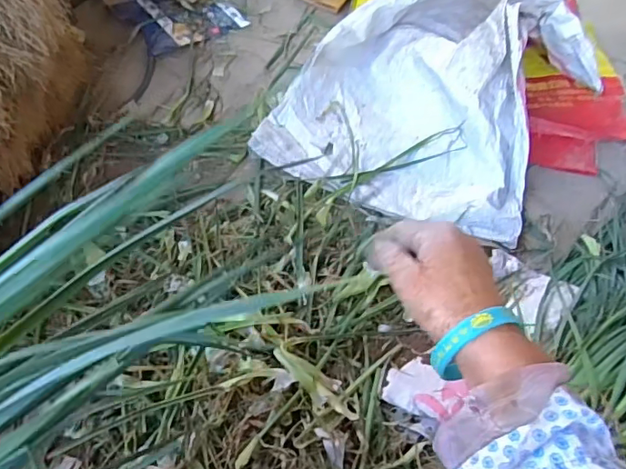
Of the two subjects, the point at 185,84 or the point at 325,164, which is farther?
the point at 185,84

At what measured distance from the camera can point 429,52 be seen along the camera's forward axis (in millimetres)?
1122

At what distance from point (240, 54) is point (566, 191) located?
77.1 cm

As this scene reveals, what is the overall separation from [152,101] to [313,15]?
0.494 m

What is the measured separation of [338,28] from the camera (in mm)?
1169

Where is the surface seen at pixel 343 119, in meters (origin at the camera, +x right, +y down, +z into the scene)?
(0.063, -0.241, 1.118)

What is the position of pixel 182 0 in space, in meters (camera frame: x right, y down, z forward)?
(-0.317, -0.565, 1.285)

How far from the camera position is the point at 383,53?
1.205m

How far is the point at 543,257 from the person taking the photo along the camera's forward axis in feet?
3.201

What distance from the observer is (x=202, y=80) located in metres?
1.165

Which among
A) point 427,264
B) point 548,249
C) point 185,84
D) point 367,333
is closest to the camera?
point 427,264

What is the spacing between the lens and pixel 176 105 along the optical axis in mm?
1112

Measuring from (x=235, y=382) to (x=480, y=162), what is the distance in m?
0.669

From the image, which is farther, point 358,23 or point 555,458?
point 358,23

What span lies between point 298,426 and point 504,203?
0.611 meters

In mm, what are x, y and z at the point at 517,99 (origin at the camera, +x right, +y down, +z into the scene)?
(398, -263, 1053)

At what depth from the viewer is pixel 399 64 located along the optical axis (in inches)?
45.93

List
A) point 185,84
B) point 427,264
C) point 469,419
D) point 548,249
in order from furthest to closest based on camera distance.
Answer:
point 185,84 → point 548,249 → point 427,264 → point 469,419

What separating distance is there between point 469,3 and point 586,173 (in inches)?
18.22

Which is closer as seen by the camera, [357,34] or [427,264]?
[427,264]

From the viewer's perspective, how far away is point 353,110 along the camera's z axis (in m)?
1.134

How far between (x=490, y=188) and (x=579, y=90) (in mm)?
421

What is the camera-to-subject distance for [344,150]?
107.4cm
